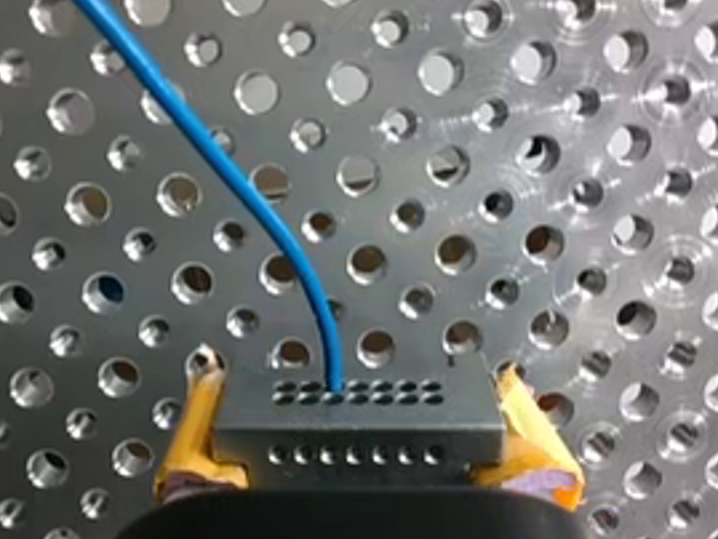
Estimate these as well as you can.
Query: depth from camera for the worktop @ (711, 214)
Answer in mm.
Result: Approx. 191 millimeters
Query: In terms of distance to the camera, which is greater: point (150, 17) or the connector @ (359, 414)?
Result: Point (150, 17)
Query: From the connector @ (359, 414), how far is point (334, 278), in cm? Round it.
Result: Approx. 7 centimeters
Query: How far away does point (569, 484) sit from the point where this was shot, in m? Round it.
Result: Approx. 0.12 meters
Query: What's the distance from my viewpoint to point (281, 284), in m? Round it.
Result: Approx. 0.19 meters
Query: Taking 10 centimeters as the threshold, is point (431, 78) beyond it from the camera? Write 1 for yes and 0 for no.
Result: 1
